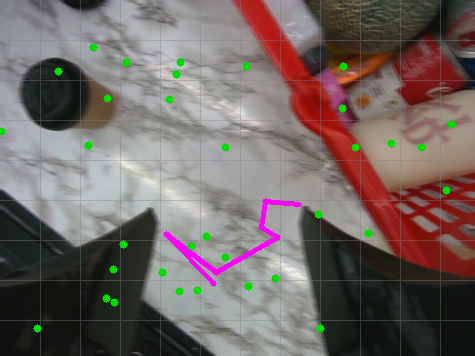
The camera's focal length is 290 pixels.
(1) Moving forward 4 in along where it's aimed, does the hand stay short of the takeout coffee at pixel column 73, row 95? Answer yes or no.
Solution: Yes.
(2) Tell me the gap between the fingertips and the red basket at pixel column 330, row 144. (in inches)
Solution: 2.7 in.
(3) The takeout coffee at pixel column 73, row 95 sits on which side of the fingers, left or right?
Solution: Left.
